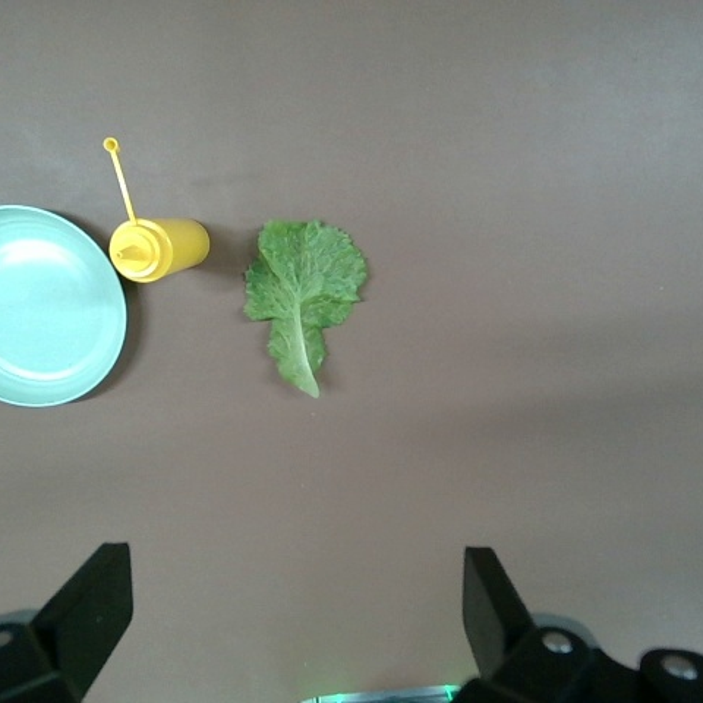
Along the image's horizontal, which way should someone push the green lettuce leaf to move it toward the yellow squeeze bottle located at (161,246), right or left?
left
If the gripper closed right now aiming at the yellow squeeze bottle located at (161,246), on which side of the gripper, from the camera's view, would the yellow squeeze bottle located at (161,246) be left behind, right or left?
left
